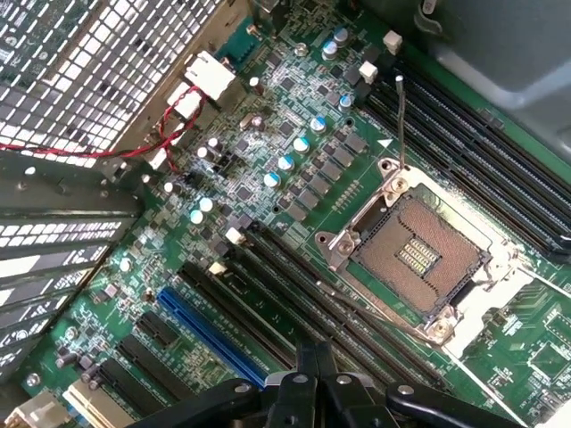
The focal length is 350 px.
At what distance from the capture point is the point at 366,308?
205 millimetres

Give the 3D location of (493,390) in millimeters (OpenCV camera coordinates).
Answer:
(119, 98, 197)

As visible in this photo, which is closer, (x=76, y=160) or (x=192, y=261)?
(x=76, y=160)

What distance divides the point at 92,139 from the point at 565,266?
258 mm

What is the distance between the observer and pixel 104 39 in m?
0.135

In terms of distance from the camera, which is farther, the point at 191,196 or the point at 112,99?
the point at 191,196

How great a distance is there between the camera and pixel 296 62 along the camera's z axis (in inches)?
8.24

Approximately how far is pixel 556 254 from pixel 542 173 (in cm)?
4.4

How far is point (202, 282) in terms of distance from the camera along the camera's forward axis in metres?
0.206

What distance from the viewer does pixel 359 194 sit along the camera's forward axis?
0.675 ft

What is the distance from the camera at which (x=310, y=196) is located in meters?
0.202

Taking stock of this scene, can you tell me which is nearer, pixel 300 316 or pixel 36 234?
pixel 36 234

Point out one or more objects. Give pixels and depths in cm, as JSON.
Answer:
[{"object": "empty processor socket", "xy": [419, 254], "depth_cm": 20.1}]

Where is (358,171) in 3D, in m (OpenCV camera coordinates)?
(0.043, -0.027, 0.205)

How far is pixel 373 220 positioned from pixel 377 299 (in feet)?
0.149

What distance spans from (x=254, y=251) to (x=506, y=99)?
0.532 feet

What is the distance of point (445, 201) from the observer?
0.652 feet

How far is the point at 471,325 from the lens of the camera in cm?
18.6
